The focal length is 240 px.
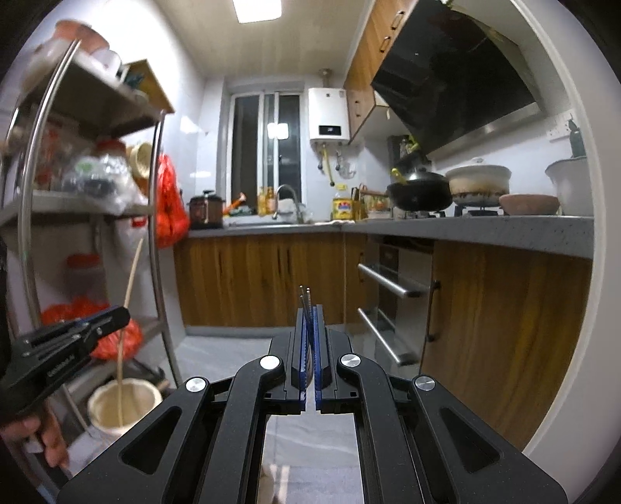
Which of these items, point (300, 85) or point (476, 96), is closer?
point (476, 96)

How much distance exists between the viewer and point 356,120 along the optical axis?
5.409ft

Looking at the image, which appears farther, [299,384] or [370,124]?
[370,124]

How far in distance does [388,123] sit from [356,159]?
59.7 cm

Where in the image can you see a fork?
(309, 311)

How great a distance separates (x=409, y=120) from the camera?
116.2 cm

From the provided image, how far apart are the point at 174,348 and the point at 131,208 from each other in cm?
121.9

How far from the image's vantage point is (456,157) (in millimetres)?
1078

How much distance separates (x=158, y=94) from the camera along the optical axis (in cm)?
64.9

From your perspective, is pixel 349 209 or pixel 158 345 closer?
pixel 158 345

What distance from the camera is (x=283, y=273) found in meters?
1.57

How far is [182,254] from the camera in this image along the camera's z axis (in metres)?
1.52

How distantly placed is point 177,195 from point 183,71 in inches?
43.87

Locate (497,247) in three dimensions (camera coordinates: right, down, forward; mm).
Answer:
(295, -13, 296)

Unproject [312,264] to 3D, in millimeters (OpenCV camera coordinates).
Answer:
(8, 53, 1581)

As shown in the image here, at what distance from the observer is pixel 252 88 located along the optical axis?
6.551 feet

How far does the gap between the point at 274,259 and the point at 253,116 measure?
5.131ft

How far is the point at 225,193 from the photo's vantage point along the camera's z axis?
84.24 inches
